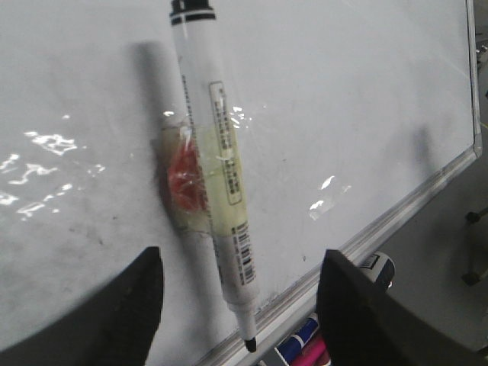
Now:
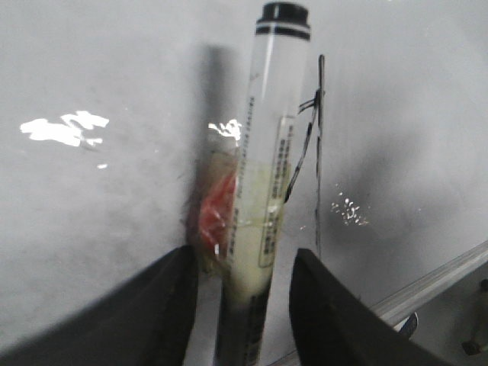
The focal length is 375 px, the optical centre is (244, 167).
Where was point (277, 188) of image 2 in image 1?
moved
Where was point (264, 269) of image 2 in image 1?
moved
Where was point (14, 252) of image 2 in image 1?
out of view
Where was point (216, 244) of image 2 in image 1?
moved
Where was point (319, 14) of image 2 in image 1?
out of view
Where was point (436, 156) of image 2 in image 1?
[347, 109]
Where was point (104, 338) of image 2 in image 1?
on the gripper
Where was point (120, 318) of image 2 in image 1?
on the gripper
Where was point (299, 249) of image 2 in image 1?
on the gripper
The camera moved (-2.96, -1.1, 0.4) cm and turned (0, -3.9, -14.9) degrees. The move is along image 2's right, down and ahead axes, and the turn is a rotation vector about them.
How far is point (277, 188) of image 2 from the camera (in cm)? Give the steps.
Match in image 1: it moved, so can't triangulate
Depth: about 10.7 cm
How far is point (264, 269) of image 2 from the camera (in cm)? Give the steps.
Match in image 1: it moved, so can't triangulate
Depth: about 11.1 cm
